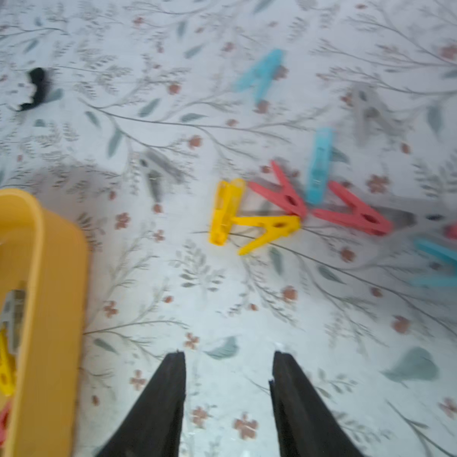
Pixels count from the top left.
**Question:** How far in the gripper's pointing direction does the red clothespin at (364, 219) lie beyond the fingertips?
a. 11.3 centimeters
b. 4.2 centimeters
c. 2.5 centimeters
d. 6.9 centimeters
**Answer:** a. 11.3 centimeters

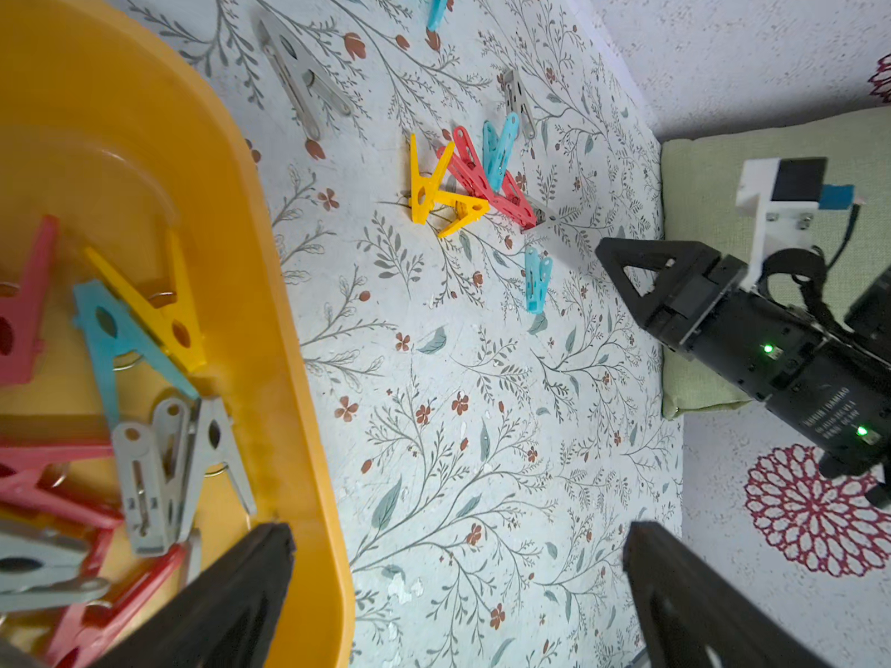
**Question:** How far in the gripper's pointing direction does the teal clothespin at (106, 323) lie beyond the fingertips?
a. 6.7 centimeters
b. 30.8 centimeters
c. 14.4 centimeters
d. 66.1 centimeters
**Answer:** a. 6.7 centimeters

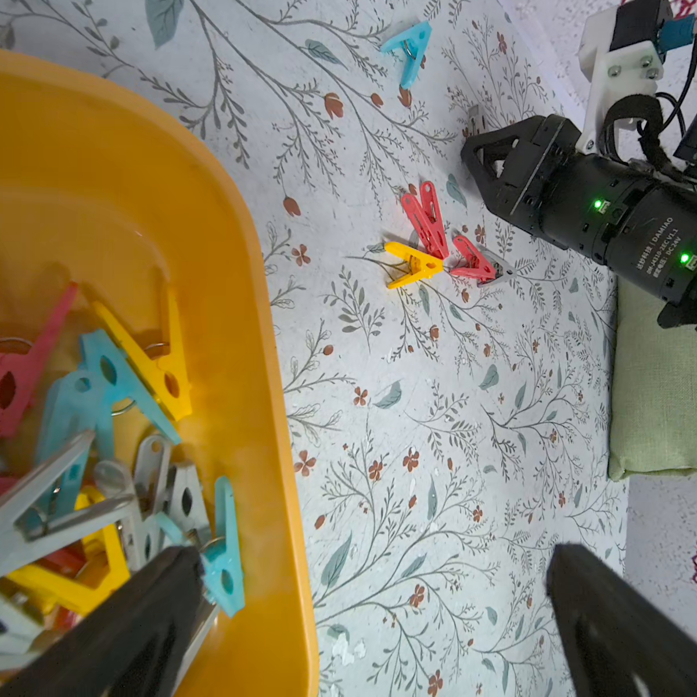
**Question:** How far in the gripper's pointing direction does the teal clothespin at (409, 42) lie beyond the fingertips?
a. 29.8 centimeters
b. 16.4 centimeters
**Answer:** a. 29.8 centimeters

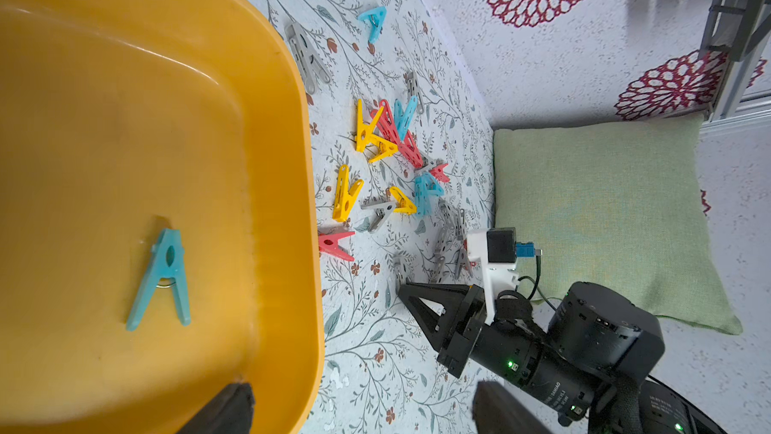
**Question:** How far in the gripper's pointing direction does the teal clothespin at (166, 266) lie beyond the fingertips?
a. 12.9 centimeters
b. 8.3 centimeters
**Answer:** b. 8.3 centimeters

